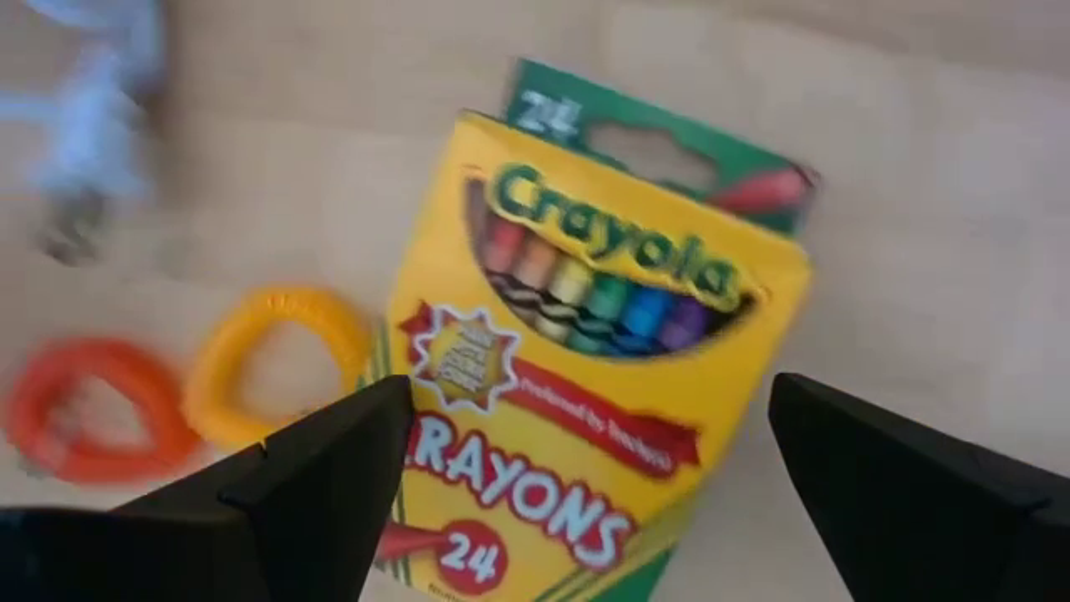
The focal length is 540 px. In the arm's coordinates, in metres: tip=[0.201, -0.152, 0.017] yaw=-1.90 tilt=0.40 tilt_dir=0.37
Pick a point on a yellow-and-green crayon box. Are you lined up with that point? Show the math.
Yellow-and-green crayon box: pixel (589, 336)
Spot straight below the gripper: (589, 394)
Error right in the image ≈ 0.001 m
Error up in the image ≈ 0.013 m
Image right, in the arm's axes = (cos(yaw), sin(yaw)) = (cos(-1.90), sin(-1.90)) = (-0.323, -0.946)
Image up, in the arm's axes = (-sin(yaw), cos(yaw)) = (0.946, -0.323)
Move = error right × image right + error up × image up = 0.001 × (-0.323, -0.946) + 0.013 × (0.946, -0.323) = (0.012, -0.005) m
Target = tip + move = (0.201, -0.152) + (0.012, -0.005) = (0.213, -0.157) m
Length of the move = √(0.012² + (-0.005)²) = 0.013 m
Lined up (within 0.02 m)? 0.013 < 0.02, so yes
